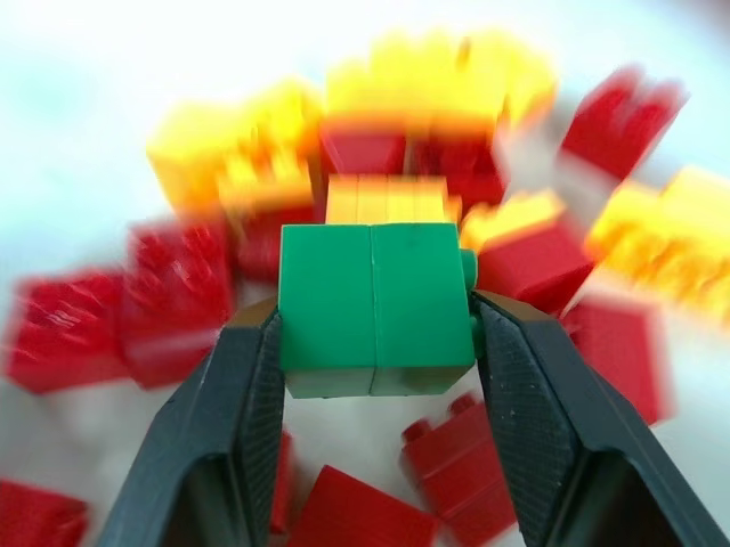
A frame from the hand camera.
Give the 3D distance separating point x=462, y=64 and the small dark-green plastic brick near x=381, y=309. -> 137 millimeters
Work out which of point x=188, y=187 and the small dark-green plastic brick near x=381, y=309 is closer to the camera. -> the small dark-green plastic brick near x=381, y=309
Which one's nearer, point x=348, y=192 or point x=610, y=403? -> point x=610, y=403
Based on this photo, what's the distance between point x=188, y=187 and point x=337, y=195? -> 54 millimeters
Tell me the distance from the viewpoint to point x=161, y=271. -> 133 millimeters
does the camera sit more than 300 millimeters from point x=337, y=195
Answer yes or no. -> no
